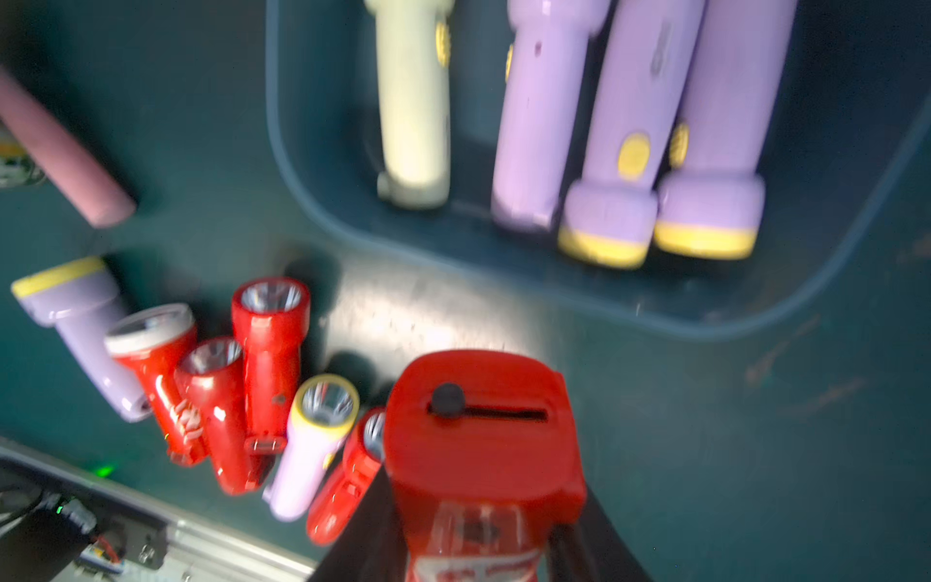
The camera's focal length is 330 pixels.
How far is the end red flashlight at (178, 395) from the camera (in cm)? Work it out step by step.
Physical size ≈ 11.8 cm
Edges: (140, 311), (206, 457)
Size in the image = √((206 - 140)² + (457 - 311)²) = 160 px
Distance from the camera = focal length × physical size / size in the image = 330 × 11.8 / 160 = 24.3 cm
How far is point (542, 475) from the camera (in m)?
0.060
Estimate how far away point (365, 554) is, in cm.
5.5
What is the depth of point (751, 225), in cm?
14.7
